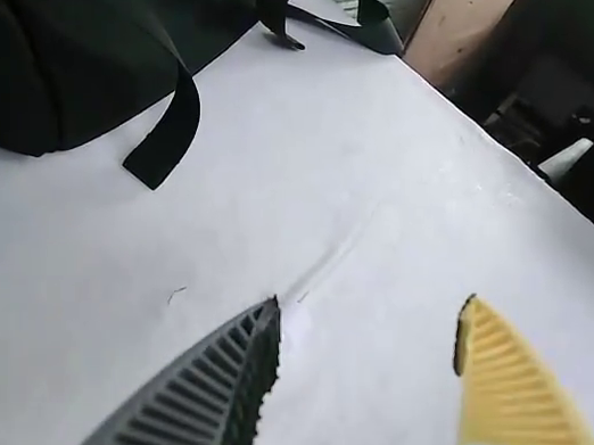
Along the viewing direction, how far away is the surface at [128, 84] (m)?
That's 0.296 m.
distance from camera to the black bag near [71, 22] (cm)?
The camera is 25.1 cm from the black bag near [71, 22].
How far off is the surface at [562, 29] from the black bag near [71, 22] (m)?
They're about 1.375 m apart.
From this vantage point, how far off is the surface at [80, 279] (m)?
0.249 m or so.
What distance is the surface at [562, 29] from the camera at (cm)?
It's 129.3 cm away.
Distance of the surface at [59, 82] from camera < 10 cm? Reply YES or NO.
NO
